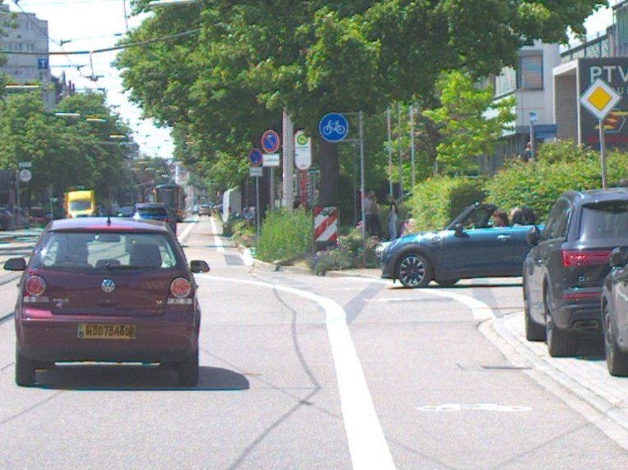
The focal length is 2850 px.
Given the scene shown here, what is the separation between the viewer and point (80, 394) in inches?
931

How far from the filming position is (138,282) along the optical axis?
2398 cm

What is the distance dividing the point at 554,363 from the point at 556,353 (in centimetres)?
101

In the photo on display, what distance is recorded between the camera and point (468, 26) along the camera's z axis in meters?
60.6

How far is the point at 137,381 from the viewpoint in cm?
2514

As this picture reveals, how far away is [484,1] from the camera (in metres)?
59.6

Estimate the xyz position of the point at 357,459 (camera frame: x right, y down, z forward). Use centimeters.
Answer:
(27, 139, 1774)

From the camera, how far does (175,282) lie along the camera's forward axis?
24067 mm

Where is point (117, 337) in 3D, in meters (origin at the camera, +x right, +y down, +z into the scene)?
(-1.65, 0.86, 23.84)

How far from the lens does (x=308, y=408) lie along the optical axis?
22131 millimetres

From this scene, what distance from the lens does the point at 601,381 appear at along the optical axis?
2508 cm

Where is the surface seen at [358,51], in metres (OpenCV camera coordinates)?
(0.91, -3.76, 58.91)

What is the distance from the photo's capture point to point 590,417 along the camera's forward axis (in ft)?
69.5
